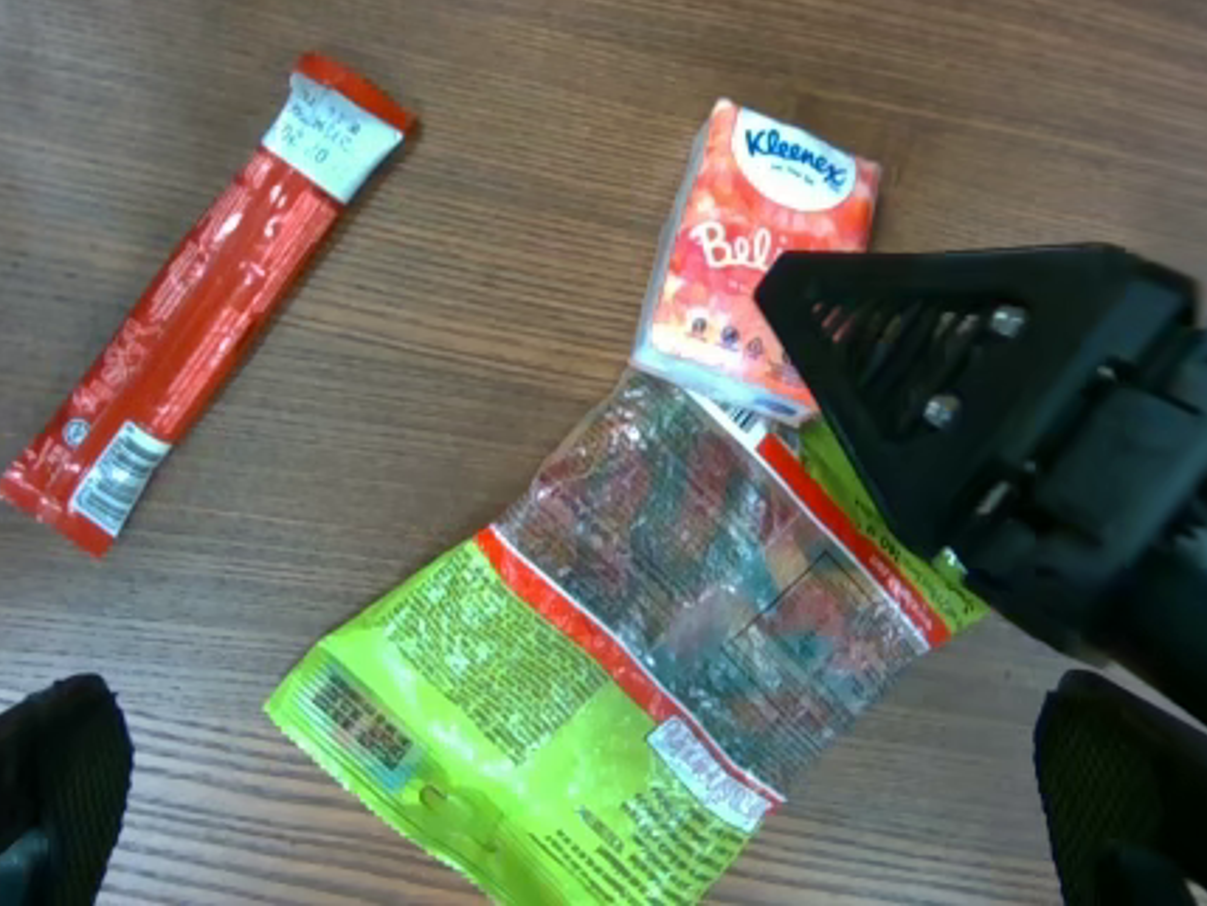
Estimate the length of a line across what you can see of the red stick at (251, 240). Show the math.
Physical size ≈ 15.1 cm
Edge pixels: (50, 525), (364, 82)
Size in pixels = sqrt((364 - 50)^2 + (525 - 82)^2) = 543 px
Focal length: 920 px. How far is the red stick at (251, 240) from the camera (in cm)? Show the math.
Depth = focal length * physical size / size in pixels = 920 * 15.1 / 543 = 25.6 cm
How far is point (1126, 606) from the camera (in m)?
0.164
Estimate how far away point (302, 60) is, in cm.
24.6
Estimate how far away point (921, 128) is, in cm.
27.7
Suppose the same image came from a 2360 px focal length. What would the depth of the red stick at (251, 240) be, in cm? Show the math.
Depth = focal length * physical size / size in pixels = 2360 * 15.1 / 543 = 65.6 cm
